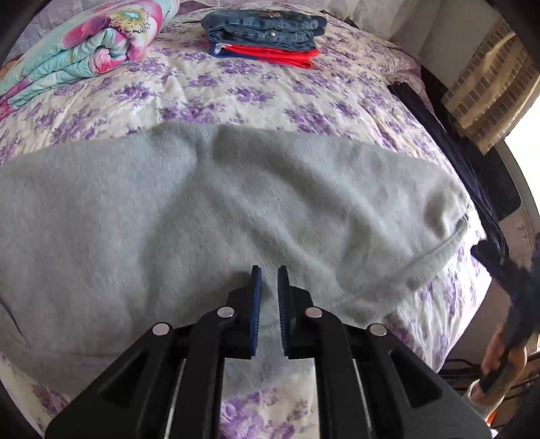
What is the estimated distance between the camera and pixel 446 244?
196 mm

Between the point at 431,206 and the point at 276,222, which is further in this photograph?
the point at 431,206

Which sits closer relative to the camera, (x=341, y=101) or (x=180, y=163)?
(x=180, y=163)

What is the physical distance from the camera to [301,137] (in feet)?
0.61

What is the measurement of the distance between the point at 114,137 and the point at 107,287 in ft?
0.48

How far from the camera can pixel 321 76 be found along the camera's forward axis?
0.34 m

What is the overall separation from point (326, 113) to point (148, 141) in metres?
0.25

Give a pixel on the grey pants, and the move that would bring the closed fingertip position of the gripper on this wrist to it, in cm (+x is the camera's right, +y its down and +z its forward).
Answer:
(168, 209), offset (-7.0, -4.3, 0.5)

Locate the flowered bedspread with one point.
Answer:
(270,91)

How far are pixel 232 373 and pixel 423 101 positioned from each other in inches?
38.31

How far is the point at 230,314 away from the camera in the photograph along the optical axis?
0.252ft

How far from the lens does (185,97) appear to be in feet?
0.71

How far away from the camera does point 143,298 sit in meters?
0.10

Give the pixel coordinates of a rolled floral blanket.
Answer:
(84,44)

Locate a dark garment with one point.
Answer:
(455,162)

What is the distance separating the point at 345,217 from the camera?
170mm

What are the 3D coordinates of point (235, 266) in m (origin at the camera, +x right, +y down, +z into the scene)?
(-0.021, 0.029, 0.132)

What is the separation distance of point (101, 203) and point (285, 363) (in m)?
0.15

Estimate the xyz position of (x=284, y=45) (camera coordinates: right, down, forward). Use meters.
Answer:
(0.033, -0.356, 0.307)

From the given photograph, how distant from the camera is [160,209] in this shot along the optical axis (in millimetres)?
132

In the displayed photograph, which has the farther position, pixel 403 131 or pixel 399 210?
pixel 403 131
